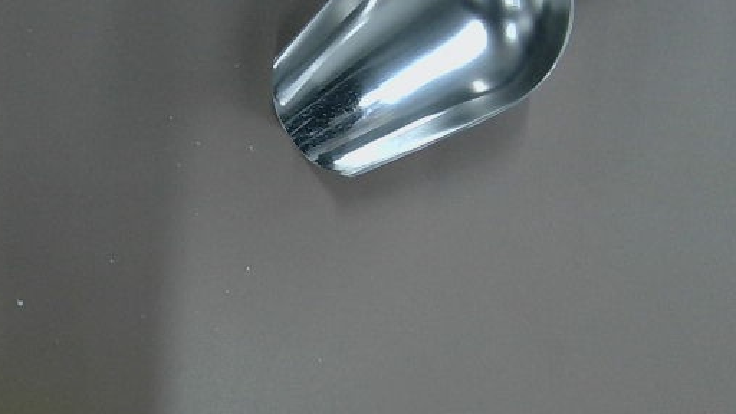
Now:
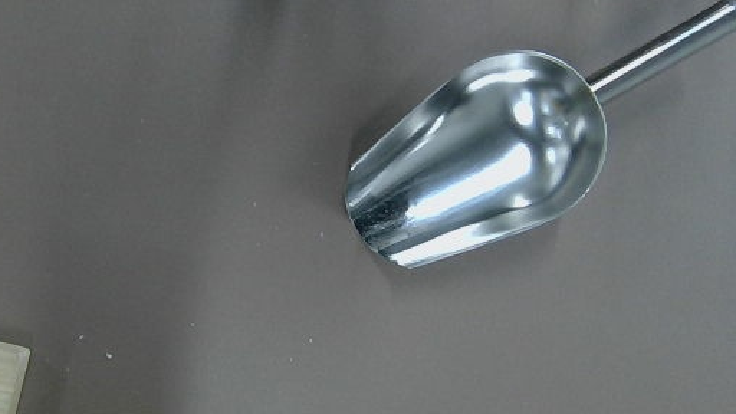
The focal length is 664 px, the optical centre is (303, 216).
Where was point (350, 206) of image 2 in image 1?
[278, 110]
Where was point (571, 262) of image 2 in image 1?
[543, 157]
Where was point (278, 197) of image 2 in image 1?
[197, 107]
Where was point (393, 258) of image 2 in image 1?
[333, 166]
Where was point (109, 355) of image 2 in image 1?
[20, 302]
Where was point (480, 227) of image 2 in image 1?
[431, 122]
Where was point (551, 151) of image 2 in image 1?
[510, 25]
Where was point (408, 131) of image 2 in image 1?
[341, 12]
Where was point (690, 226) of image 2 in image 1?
[681, 105]
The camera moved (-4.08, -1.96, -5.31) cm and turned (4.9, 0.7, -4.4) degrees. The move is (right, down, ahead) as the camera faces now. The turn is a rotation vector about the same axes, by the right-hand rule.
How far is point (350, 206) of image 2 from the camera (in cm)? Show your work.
In image 1: (278, 110)
Lens distortion: small
With the camera's turn undone = (278, 110) rotated by (-4.9, -0.7, 4.4) degrees = (276, 166)
Parallax in x = 276 - 350 = -74 px
Pixels from centre = 276 - 303 = -27 px
Depth = (focal length · move right - pixels from centre · move ahead) / parallax = (664 · (-4.08) - (-27) · (-5.31)) / (-74) = (-2709.12 - 143.37) / (-74) = -2852.49 / (-74) = 38.5 cm
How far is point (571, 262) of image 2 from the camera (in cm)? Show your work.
In image 1: (543, 157)
Lens distortion: small
With the camera's turn undone = (543, 157) rotated by (-4.9, -0.7, 4.4) degrees = (535, 232)
Parallax in x = 535 - 571 = -36 px
Pixels from centre = 535 - 303 = 232 px
Depth = (focal length · move right - pixels from centre · move ahead) / parallax = (664 · (-4.08) - 232 · (-5.31)) / (-36) = (-2709.12 - (-1231.92)) / (-36) = -1477.2 / (-36) = 41.0 cm
